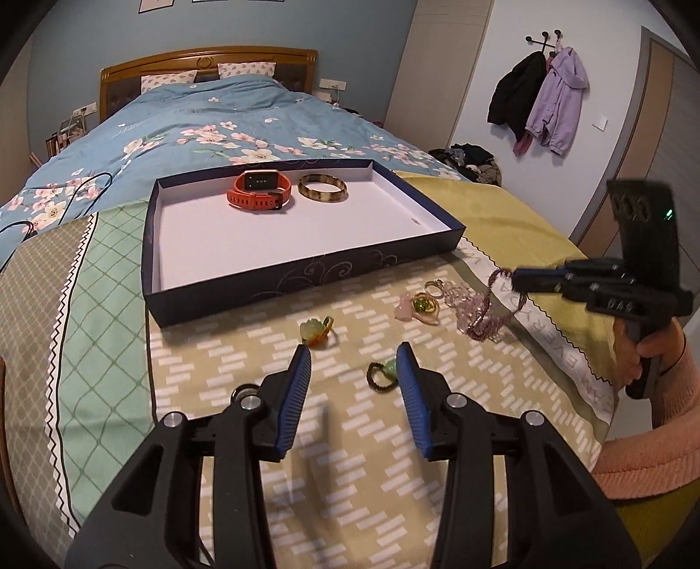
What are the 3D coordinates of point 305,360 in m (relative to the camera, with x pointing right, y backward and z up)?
(-0.020, -0.111, -0.033)

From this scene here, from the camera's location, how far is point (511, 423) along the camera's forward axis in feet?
0.220

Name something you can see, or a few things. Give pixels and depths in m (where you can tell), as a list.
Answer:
- purple beaded bracelet (485, 307)
- bed (394, 438): 0.132 m

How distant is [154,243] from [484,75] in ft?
7.181

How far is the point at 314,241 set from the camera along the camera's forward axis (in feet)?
0.803

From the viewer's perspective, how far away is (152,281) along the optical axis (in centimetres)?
15.0

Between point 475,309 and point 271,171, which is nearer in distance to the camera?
point 475,309

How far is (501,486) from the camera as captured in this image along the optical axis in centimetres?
11.0

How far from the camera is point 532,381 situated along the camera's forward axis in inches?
6.92

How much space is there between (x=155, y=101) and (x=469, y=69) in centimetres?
219.9

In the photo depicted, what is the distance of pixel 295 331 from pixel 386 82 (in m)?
2.797

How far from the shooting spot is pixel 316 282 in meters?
0.201

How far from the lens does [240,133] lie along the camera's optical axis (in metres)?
0.683

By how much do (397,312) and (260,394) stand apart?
135 millimetres

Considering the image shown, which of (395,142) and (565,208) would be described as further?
(565,208)

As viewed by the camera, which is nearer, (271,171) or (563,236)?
(271,171)

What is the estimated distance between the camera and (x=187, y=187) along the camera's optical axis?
25.0 centimetres

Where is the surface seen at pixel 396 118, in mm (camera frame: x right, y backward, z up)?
(423, -2270, 1603)
